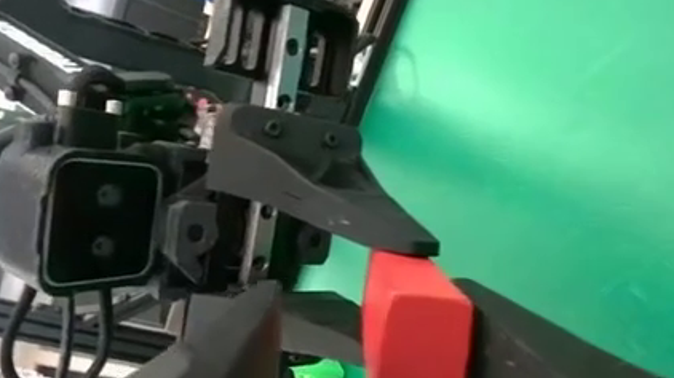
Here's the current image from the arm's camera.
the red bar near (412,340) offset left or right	Right 0.7 cm.
